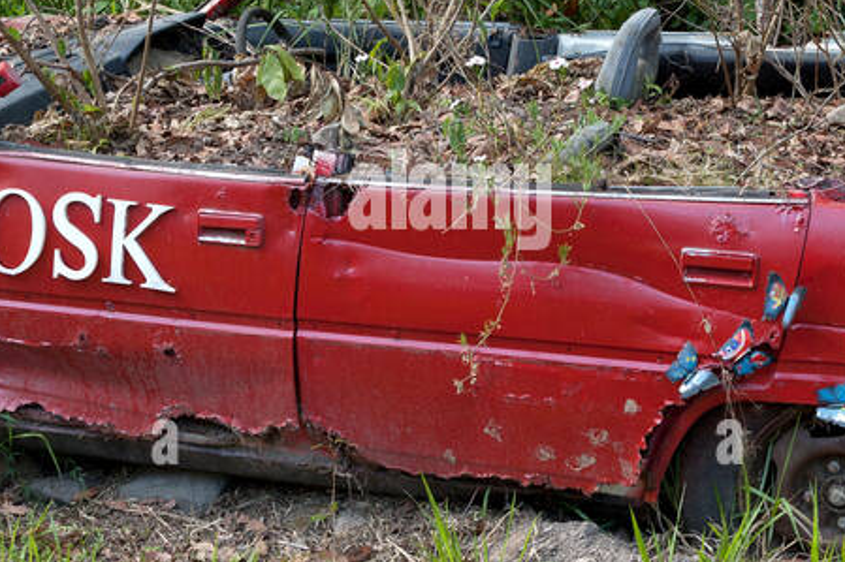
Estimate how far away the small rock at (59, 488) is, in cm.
508.6
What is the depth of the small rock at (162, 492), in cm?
505.1
